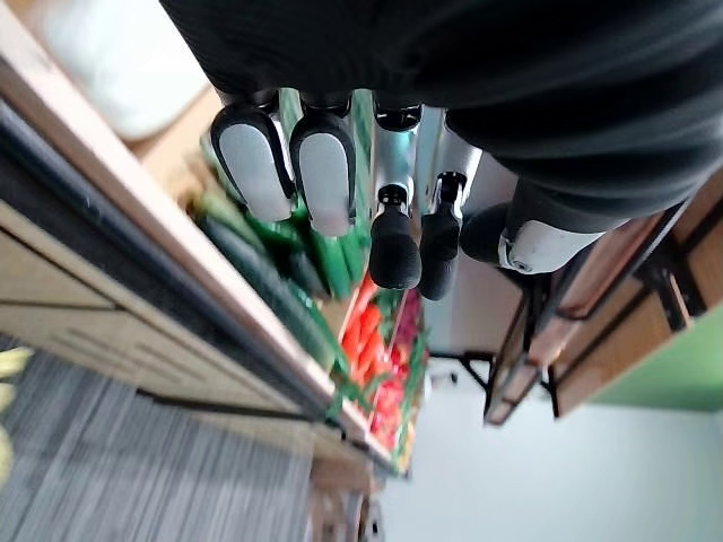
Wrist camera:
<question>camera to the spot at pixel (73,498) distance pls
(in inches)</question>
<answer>29.1 inches</answer>
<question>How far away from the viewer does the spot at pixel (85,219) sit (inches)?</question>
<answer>7.8 inches</answer>
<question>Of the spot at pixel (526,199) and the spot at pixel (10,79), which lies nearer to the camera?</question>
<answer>The spot at pixel (526,199)</answer>
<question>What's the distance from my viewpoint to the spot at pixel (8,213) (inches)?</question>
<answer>7.9 inches</answer>
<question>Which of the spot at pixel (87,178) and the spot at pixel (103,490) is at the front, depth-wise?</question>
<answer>The spot at pixel (87,178)</answer>
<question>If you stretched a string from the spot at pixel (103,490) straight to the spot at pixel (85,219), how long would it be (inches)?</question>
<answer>36.2 inches</answer>
